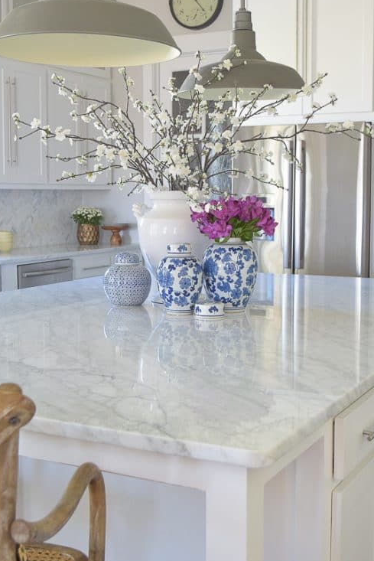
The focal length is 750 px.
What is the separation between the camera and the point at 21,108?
14.6 feet

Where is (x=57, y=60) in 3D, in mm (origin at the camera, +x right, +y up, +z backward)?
(-359, 611, -2075)

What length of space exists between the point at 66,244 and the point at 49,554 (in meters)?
4.22

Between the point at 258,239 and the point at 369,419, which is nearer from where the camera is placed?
the point at 369,419

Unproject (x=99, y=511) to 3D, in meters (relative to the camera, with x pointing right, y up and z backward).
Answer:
(-0.15, -0.39, -1.29)

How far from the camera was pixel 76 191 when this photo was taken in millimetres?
5587

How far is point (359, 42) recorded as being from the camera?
13.5ft

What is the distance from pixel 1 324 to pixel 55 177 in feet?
9.40

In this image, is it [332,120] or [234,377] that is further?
[332,120]

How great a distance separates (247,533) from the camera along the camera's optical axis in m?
1.14

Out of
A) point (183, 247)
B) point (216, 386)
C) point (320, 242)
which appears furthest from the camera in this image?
point (320, 242)

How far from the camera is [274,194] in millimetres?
4329

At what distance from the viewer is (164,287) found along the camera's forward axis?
2.22 meters

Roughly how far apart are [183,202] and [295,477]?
3.85 ft

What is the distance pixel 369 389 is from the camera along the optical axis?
163cm

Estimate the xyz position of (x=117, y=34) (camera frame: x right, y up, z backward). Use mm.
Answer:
(-154, 544, -1649)

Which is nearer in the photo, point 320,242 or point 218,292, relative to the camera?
point 218,292

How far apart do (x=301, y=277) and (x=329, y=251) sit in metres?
1.01

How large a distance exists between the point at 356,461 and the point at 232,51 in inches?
57.8

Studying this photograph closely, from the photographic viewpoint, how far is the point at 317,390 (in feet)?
4.67

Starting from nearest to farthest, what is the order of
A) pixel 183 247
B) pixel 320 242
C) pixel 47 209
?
pixel 183 247 → pixel 320 242 → pixel 47 209

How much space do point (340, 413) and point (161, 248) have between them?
1.09 metres

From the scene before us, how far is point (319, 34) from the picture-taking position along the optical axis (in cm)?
423
